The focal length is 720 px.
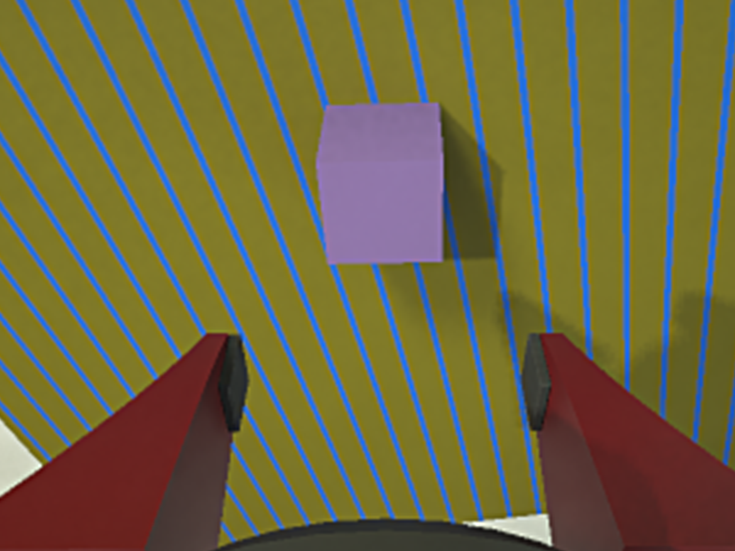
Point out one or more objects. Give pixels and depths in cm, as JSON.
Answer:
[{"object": "block", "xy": [380, 182], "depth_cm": 22.6}]

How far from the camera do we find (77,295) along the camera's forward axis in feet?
1.022

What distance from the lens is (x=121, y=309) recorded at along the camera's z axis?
316 mm

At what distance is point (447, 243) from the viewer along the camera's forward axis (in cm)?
28.7

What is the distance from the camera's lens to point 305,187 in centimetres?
27.4

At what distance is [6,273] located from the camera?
30.5 centimetres

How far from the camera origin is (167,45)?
0.797ft

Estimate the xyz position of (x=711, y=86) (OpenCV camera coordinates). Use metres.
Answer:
(0.115, -0.063, 0.243)

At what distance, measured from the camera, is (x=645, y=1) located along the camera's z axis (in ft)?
0.746

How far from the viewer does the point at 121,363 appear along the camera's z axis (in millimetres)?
337
